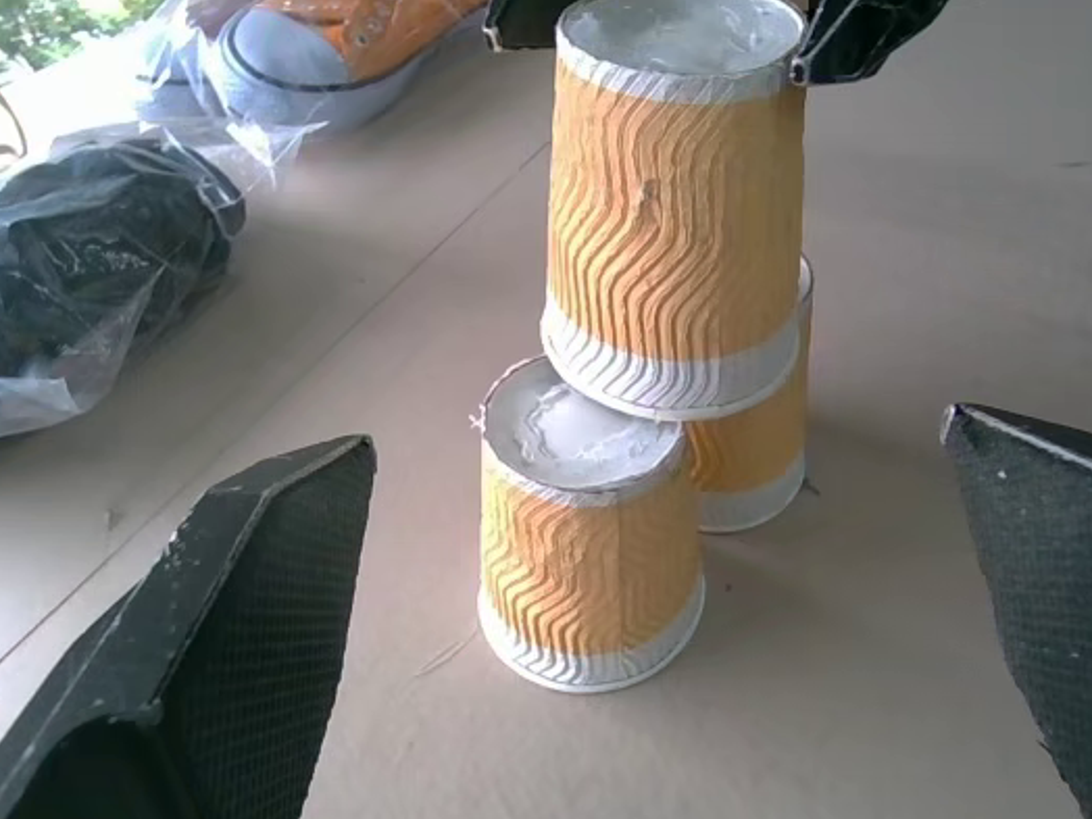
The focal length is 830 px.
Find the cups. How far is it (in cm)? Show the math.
Position in the image: (674, 221)
Edge pixels: (551, 195), (801, 204)
Size in the image = sqrt((801 - 551)^2 + (204 - 195)^2) = 250 px
True size ≈ 6.0 cm
Depth = focal length * true size / size in the image = 830 * 6.0 / 250 = 19.9 cm
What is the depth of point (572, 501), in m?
0.201
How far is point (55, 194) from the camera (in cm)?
31.9
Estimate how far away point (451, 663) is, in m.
0.252
